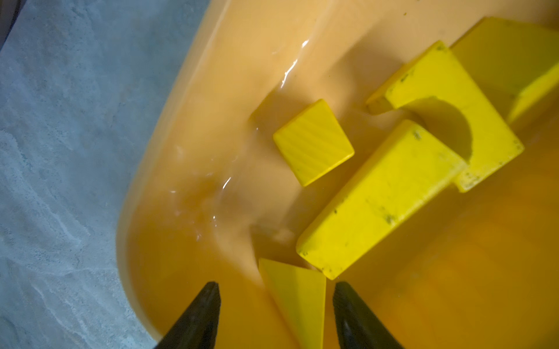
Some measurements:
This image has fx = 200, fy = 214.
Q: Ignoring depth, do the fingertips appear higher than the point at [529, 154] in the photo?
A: no
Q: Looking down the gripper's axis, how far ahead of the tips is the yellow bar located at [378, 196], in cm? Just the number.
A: 2.4
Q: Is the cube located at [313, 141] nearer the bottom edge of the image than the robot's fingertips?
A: no
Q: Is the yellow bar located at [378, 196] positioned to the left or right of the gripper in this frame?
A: right
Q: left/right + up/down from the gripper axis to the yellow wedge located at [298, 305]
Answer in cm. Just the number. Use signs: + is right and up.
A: 1.3, -2.6
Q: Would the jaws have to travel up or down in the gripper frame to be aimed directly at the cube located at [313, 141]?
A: up
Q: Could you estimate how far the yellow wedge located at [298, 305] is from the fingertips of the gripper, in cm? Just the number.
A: 3.0
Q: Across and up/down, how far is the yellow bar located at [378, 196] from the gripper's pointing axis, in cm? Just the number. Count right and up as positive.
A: 5.3, 3.4
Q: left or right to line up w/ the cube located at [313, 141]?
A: right
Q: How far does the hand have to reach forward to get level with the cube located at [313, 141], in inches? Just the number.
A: 1.2
